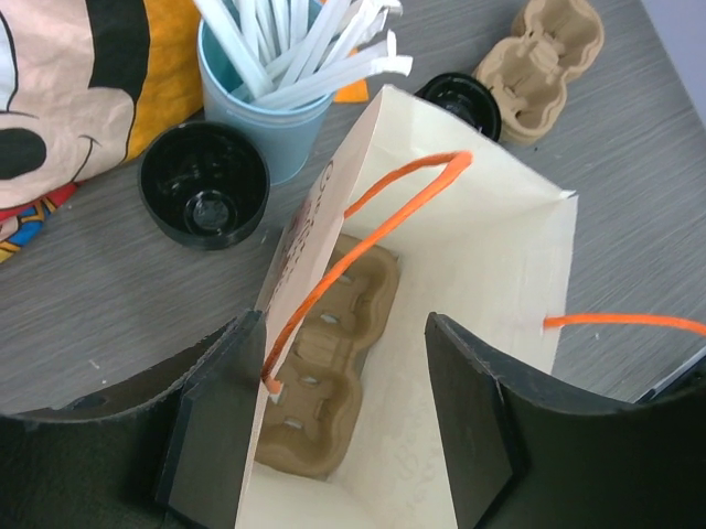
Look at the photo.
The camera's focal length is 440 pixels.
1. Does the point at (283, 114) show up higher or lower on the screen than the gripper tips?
higher
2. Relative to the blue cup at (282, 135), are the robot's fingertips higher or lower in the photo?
lower
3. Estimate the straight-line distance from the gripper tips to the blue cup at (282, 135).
22.4 centimetres
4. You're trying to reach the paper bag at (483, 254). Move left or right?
right
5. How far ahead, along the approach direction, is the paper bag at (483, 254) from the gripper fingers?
10.5 centimetres
